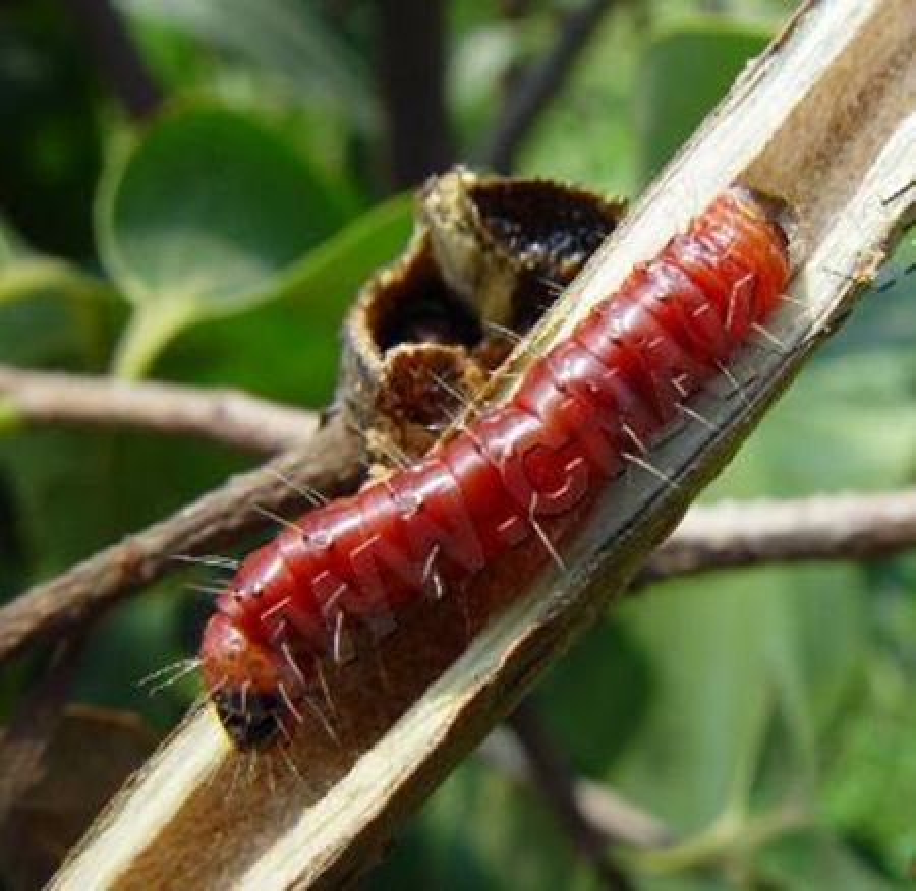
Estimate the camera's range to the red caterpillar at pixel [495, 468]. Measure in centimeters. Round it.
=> 16cm
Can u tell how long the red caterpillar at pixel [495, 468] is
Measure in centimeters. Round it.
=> 3cm
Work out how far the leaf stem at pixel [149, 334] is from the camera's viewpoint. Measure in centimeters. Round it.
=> 21cm
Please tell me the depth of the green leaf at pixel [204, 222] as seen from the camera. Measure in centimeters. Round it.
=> 22cm
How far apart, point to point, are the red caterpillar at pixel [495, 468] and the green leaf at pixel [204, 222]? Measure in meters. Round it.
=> 0.07m
